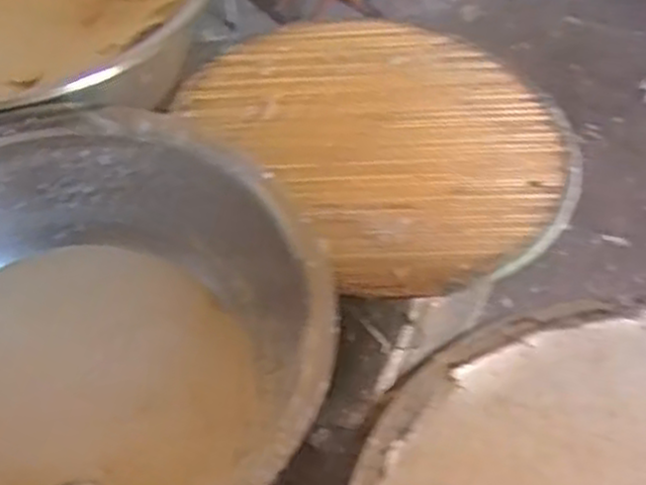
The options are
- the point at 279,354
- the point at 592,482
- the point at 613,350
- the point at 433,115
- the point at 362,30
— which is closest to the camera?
the point at 592,482

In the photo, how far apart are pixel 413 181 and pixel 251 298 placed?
36.4cm

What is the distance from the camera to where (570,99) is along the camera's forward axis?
7.546ft

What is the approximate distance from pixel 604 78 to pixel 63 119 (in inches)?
68.68

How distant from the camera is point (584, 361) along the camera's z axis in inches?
28.42

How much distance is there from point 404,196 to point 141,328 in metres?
0.432

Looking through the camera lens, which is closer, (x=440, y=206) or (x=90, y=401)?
(x=90, y=401)

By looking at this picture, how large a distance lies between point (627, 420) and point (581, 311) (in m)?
0.117

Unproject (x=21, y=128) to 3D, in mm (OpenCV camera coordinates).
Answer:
(-362, -138, 877)

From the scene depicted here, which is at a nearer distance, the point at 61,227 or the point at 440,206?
the point at 61,227

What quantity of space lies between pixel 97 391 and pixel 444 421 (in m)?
0.453

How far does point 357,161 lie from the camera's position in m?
1.175

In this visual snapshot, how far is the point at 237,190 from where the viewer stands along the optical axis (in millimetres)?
899

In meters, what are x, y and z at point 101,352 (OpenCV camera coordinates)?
(-0.283, 0.140, 0.929)

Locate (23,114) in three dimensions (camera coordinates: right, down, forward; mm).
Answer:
(-364, -156, 888)

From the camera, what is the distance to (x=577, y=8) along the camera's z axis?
8.443 feet

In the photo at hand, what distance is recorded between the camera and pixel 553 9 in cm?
248.8

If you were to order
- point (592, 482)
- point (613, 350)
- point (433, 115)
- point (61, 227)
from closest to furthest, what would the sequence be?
point (592, 482)
point (613, 350)
point (61, 227)
point (433, 115)

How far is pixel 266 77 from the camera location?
1.273 meters

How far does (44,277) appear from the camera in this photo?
0.945m

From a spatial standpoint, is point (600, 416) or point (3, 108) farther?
point (3, 108)

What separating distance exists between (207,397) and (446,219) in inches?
17.05

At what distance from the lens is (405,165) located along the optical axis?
1.186 m
